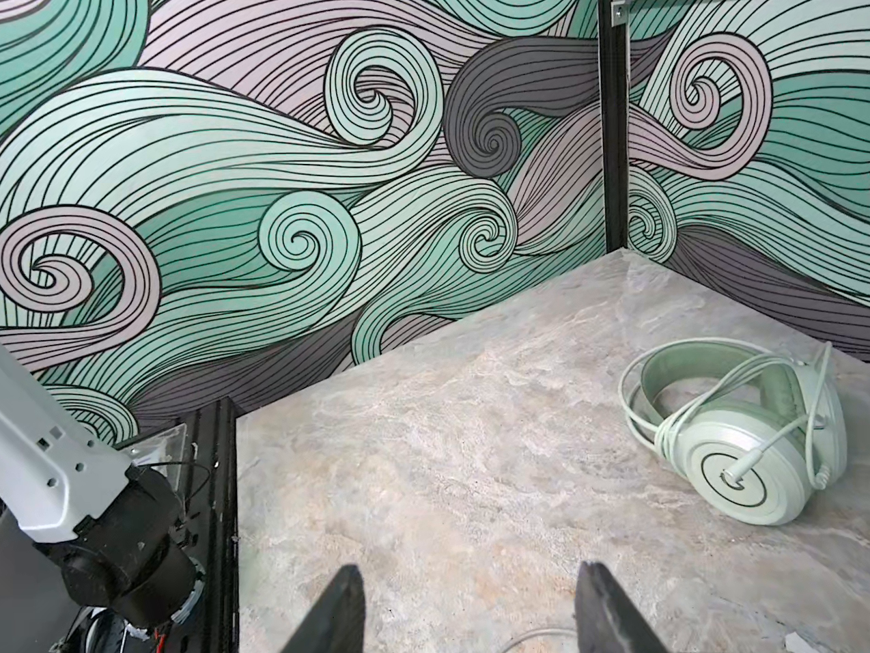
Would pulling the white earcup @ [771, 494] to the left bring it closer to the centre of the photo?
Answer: Yes.
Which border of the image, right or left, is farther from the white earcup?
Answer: Left.
